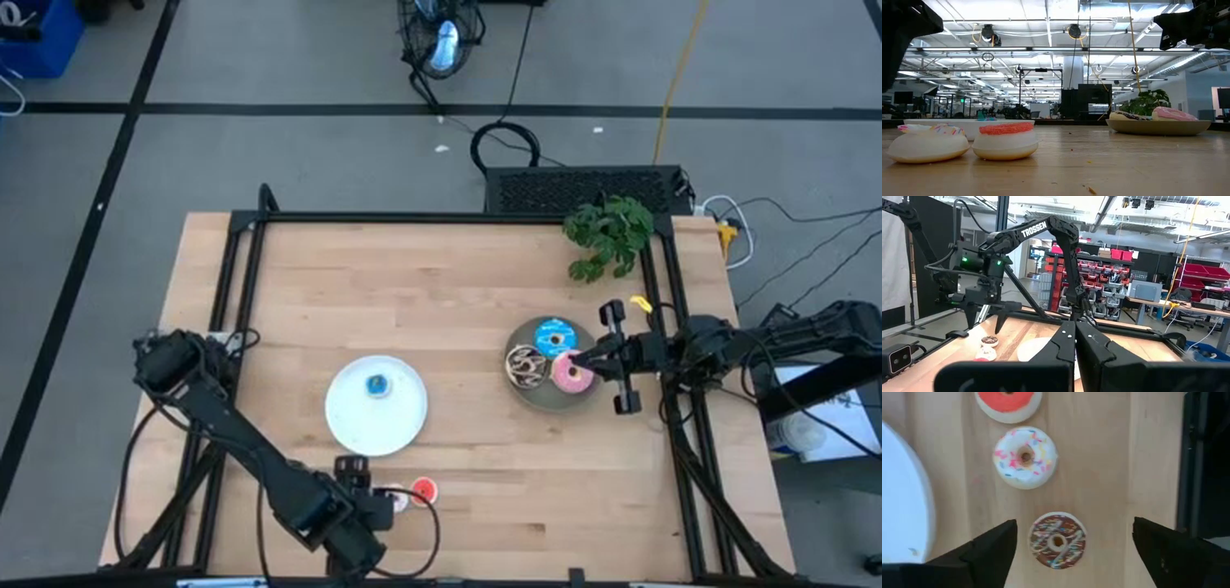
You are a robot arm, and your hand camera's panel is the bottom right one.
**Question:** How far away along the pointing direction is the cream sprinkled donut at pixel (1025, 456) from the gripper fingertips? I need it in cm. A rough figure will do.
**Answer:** Approximately 4 cm

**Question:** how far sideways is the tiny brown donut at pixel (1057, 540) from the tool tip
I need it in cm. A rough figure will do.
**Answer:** 1 cm to the left

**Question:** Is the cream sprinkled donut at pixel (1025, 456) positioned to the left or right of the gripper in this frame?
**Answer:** Left

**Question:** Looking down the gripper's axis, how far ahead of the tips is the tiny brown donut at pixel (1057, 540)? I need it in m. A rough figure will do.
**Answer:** Approximately 0.03 m

